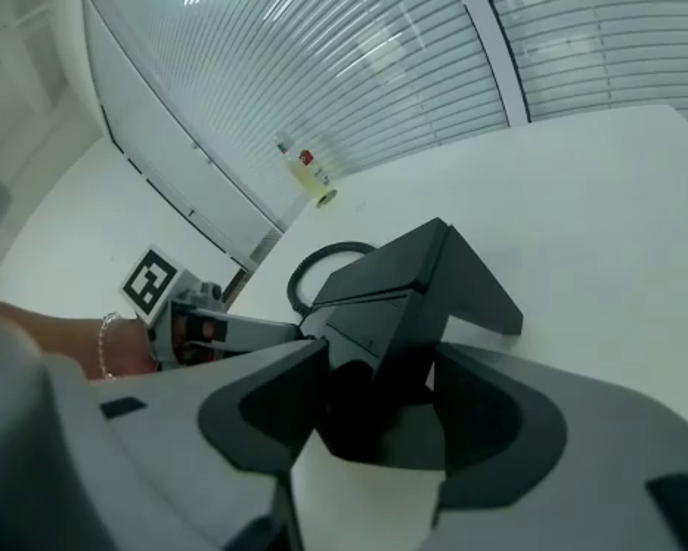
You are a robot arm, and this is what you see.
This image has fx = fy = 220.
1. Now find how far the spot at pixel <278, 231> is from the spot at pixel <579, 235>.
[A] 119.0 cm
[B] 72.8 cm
A
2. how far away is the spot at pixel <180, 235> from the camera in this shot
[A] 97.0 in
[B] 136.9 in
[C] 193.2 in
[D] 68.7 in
A
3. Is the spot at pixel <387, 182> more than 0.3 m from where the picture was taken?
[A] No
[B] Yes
B
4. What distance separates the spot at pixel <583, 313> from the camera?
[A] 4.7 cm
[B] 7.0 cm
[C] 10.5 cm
C
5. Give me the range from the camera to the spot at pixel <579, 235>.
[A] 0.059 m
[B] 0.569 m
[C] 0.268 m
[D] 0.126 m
D
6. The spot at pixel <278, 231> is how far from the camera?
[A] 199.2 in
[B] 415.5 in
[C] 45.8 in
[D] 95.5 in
C
